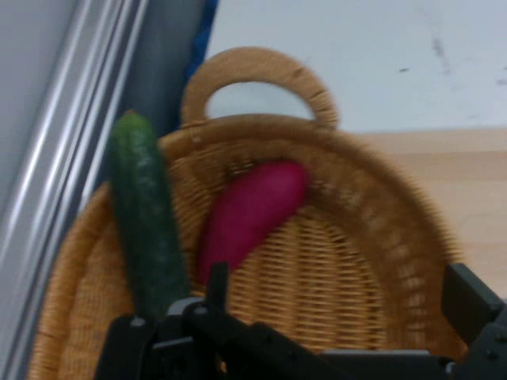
Q: Could you tell me the width of the purple sweet potato @ x=249, y=210?
A: About 46 mm
Q: distance the cucumber @ x=146, y=222 and the wicker basket @ x=380, y=205
A: About 155 mm
Q: Find the distance between the cucumber @ x=146, y=222 and the camera.
A: About 302 mm
Q: The purple sweet potato @ x=249, y=210 length?
A: About 100 mm
